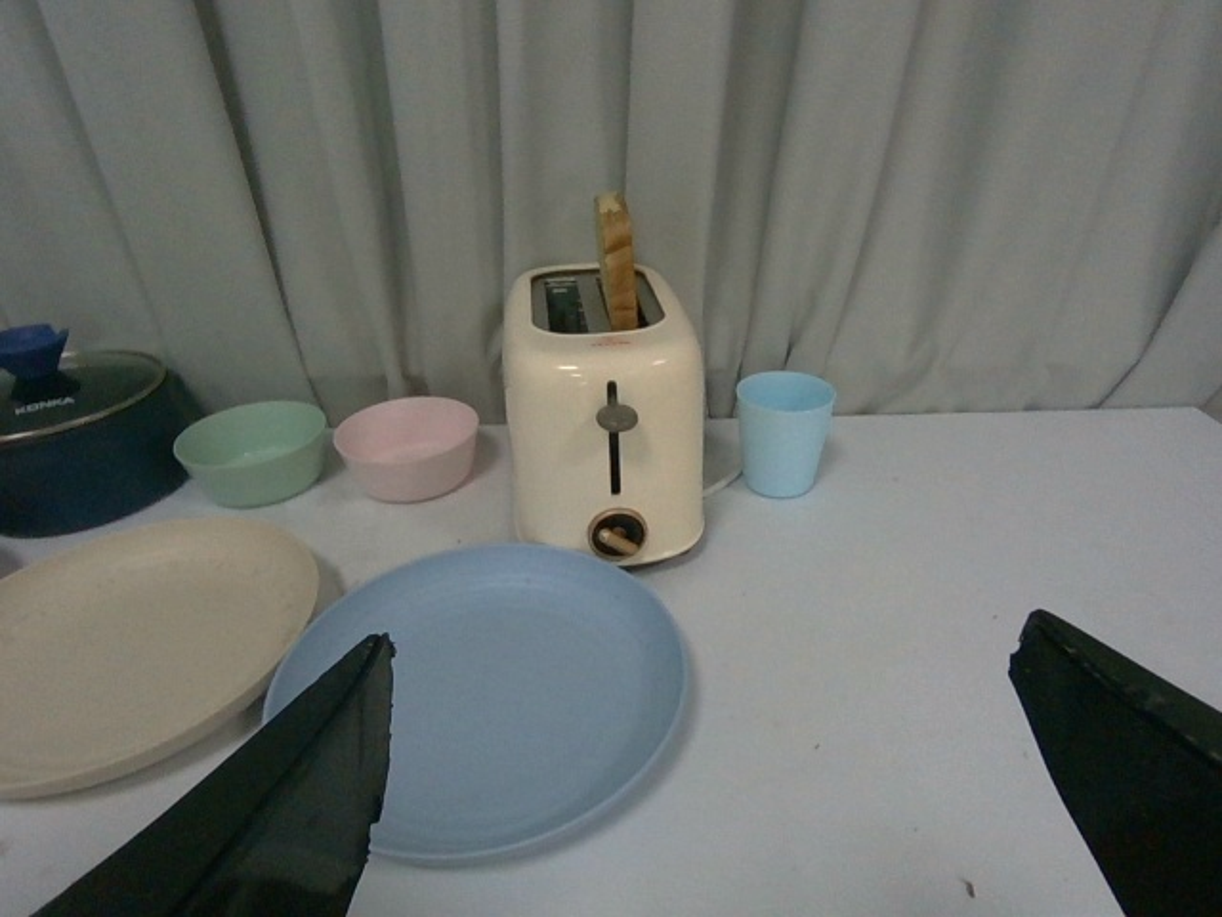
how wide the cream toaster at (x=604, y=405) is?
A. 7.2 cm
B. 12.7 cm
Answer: B.
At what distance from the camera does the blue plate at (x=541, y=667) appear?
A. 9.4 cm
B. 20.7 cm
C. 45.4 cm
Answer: C.
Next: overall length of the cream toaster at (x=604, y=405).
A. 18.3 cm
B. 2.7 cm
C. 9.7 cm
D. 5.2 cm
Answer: A.
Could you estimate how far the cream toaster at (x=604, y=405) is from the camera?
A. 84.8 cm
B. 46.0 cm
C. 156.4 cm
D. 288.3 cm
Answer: B.
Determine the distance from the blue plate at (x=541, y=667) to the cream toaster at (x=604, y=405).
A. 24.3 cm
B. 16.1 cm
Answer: B.
